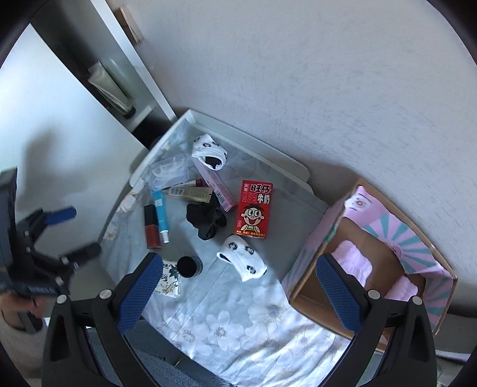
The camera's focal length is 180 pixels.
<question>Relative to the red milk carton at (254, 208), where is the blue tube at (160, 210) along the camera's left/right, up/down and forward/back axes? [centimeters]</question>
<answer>17.1 centimeters left, 0.6 centimeters down, 4.8 centimeters forward</answer>
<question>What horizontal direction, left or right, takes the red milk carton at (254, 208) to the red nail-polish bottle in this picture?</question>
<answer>Left</answer>
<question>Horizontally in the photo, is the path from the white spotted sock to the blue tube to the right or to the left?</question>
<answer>Left</answer>
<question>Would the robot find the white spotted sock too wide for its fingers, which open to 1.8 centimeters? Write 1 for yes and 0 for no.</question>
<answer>1</answer>
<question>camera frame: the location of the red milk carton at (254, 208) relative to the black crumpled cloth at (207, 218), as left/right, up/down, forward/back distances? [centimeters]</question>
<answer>7.1 centimeters right, 1.5 centimeters up, 0.4 centimeters back</answer>
